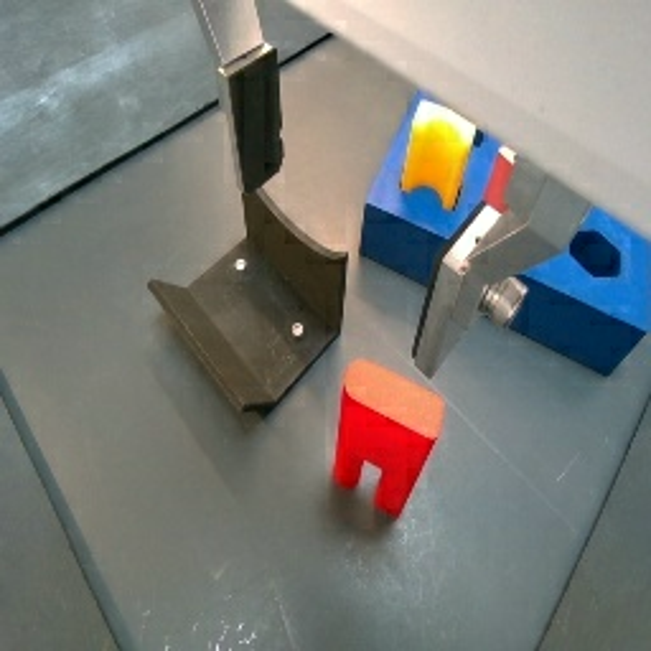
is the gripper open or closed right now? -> the gripper is open, with its two fingers spread apart.
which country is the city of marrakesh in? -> marrakesh is in morocco.
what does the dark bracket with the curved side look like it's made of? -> it looks like it's made of dark metal.
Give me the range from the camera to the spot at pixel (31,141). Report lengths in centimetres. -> Close to 39.6 centimeters.
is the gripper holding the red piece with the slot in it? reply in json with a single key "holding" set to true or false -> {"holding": false}
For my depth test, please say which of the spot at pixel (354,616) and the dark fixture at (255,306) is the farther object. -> I think the dark fixture at (255,306).
